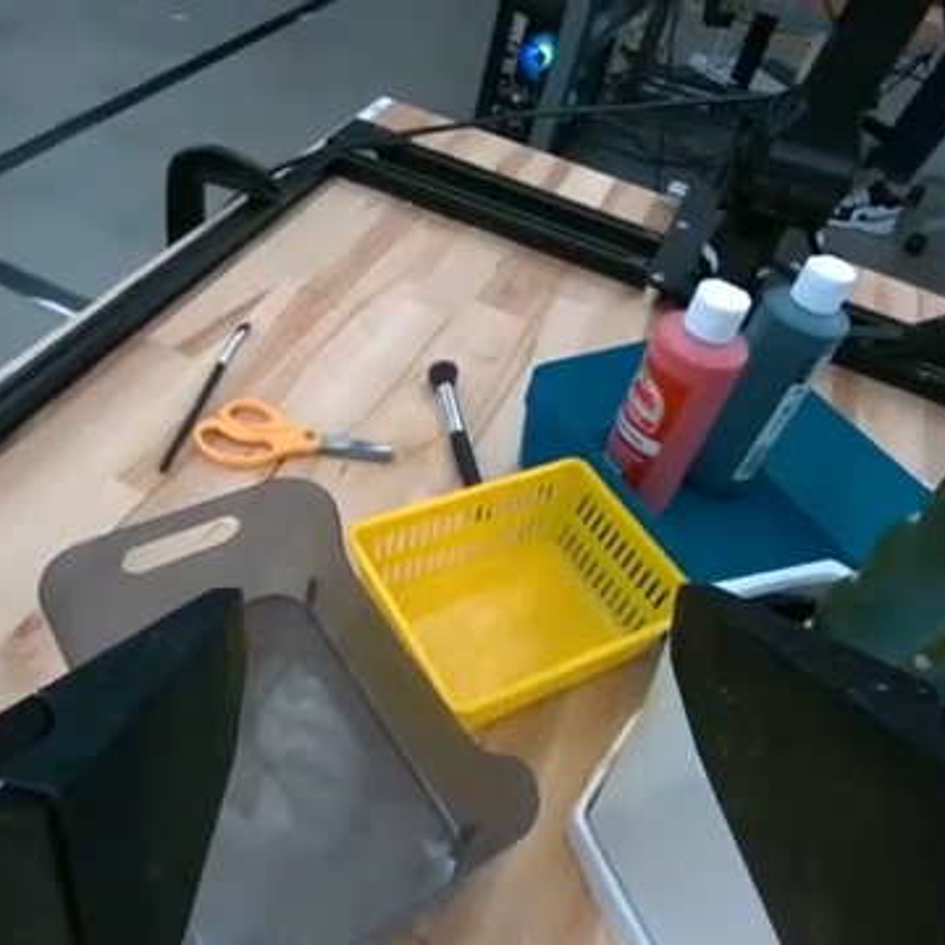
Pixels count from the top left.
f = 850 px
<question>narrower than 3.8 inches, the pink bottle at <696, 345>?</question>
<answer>yes</answer>
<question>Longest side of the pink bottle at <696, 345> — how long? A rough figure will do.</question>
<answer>5 inches</answer>
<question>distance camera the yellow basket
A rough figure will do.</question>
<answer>19 inches</answer>
